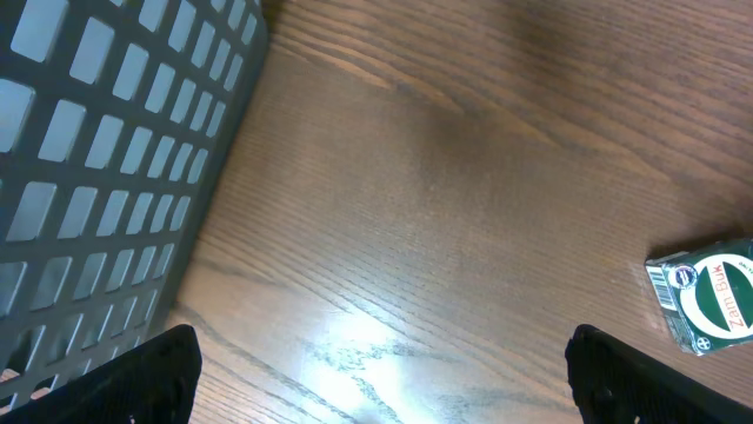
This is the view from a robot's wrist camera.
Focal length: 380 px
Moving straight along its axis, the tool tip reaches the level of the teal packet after 0.137 m.
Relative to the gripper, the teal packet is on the right.
